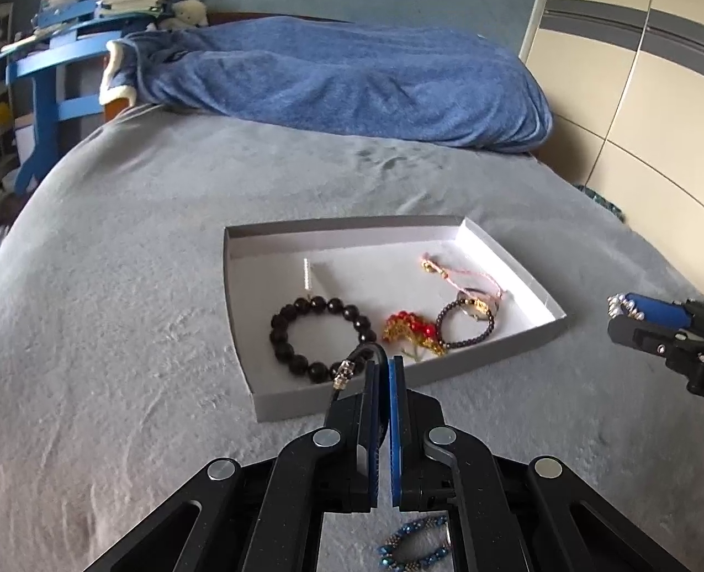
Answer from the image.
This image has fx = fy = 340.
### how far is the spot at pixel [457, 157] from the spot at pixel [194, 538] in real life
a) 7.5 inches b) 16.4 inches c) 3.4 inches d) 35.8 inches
d

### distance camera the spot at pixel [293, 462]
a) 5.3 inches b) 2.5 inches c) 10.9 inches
b

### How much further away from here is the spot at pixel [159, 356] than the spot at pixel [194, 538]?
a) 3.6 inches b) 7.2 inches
b

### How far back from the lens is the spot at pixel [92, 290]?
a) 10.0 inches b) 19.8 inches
a

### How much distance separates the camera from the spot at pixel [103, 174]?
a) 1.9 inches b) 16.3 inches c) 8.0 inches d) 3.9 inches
b

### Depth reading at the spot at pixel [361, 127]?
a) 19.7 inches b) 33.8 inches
b

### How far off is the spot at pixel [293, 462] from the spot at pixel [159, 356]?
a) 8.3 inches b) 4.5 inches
a

